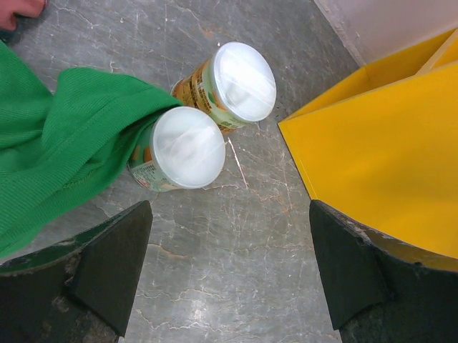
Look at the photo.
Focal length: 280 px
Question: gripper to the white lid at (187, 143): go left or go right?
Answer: left

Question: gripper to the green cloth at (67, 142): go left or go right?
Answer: left

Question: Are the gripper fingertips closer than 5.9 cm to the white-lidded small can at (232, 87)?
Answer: no

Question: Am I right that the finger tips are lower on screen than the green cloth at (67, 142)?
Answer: yes

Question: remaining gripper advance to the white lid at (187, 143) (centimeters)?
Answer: 8.0 cm

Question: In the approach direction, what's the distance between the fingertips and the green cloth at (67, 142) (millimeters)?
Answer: 62 mm

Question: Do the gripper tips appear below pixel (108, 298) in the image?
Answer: no

